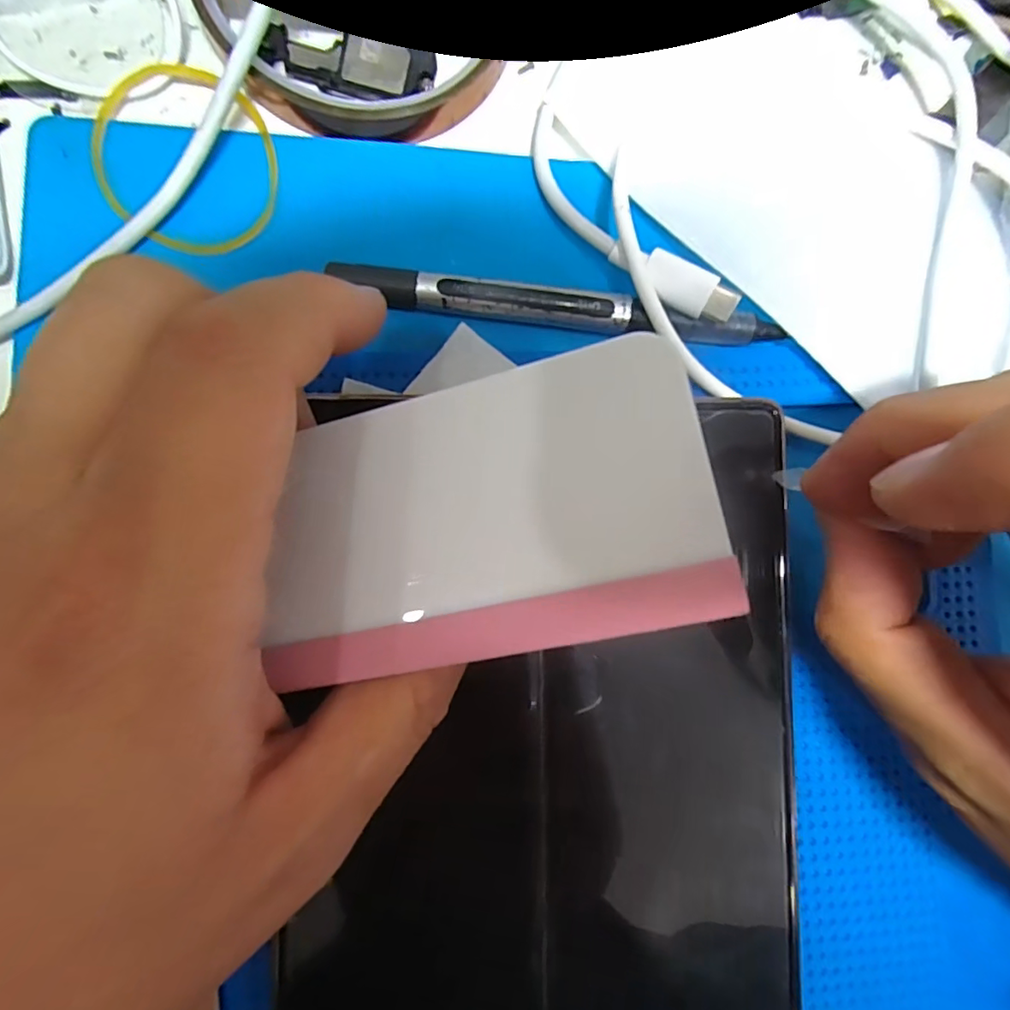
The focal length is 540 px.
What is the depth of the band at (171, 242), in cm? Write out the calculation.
Opposite edges: (186, 63), (187, 254)
Physical span across the line of sight ~ 5.0 cm
Span in pixels = sqrt((187 - 186)**2 + (254 - 63)**2) = 191 px
Depth = focal length * physical span / span in pixels = 540 * 5.0 / 191 = 14.1 cm
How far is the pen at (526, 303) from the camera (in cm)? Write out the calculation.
Opposite edges: (335, 276), (784, 332)
Physical span across the line of sight ~ 11.8 cm
Span in pixels = sqrt((784 - 335)**2 + (332 - 276)**2) = 452 px
Depth = focal length * physical span / span in pixels = 540 * 11.8 / 452 = 14.1 cm
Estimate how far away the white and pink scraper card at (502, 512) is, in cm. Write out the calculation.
Opposite edges: (267, 576), (720, 497)
Physical span across the line of sight ~ 8.4 cm
Span in pixels = sqrt((720 - 267)**2 + (576 - 497)**2) = 460 px
Depth = focal length * physical span / span in pixels = 540 * 8.4 / 460 = 9.9 cm
